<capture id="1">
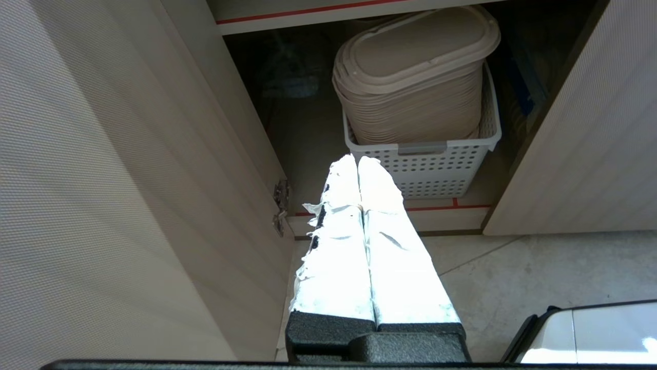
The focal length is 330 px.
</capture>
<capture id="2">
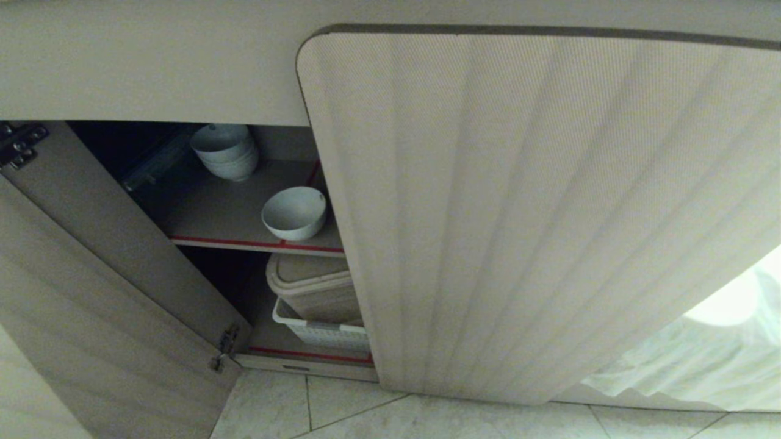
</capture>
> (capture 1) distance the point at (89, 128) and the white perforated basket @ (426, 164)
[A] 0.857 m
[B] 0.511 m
[B] 0.511 m
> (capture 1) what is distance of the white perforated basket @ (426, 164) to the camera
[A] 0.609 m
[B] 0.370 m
[A] 0.609 m
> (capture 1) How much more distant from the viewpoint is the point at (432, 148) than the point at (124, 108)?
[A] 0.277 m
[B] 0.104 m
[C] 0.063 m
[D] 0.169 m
[A] 0.277 m
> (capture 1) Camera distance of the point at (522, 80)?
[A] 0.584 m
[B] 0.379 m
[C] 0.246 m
[A] 0.584 m
